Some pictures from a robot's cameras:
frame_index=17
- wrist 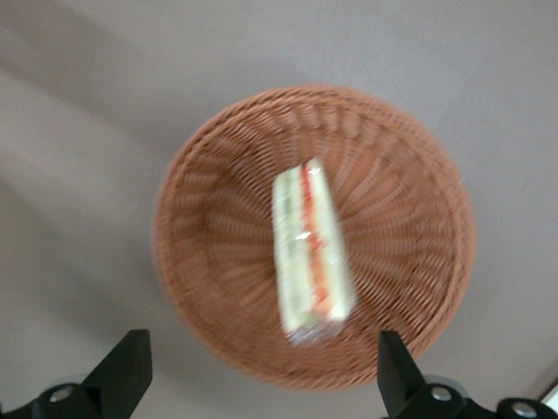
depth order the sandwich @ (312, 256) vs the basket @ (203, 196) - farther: basket
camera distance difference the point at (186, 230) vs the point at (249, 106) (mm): 60
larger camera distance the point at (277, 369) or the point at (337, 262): point at (277, 369)
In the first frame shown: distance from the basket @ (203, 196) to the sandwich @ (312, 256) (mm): 143
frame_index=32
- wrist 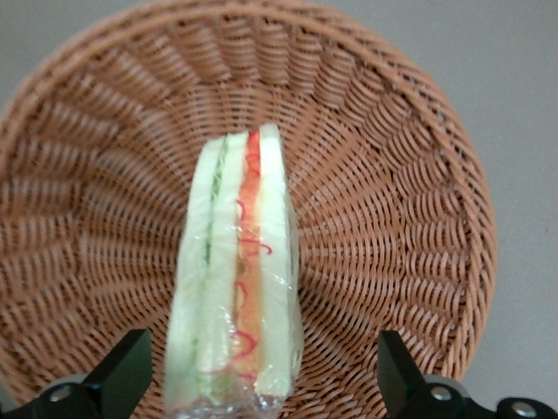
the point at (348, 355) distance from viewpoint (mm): 261
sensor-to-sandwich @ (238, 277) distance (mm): 160
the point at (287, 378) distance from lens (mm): 146
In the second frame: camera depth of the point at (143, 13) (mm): 201
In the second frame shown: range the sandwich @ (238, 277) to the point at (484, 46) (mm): 232
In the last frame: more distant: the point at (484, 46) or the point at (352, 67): point at (484, 46)
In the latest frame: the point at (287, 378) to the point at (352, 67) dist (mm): 163
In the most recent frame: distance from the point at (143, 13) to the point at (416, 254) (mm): 211
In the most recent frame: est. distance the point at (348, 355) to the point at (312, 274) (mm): 62
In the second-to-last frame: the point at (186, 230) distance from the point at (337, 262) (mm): 166
